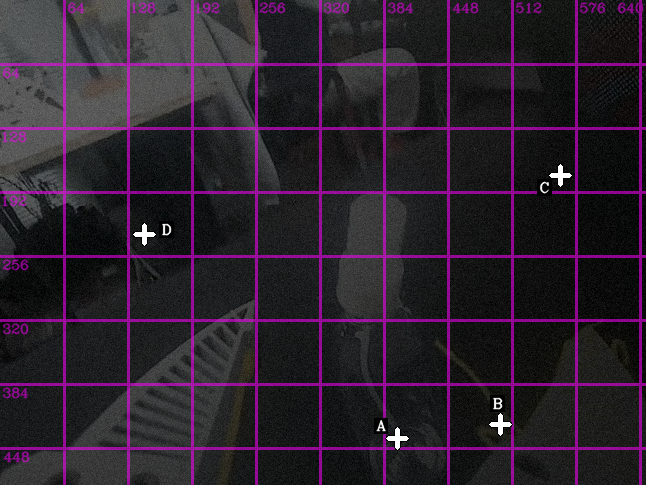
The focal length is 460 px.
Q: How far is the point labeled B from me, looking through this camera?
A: 9.0 inches
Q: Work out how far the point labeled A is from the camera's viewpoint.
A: 7.3 inches
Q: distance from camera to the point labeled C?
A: 16.0 inches
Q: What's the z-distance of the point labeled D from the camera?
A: 76.8 inches
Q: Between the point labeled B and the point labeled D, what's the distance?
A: 74.8 inches
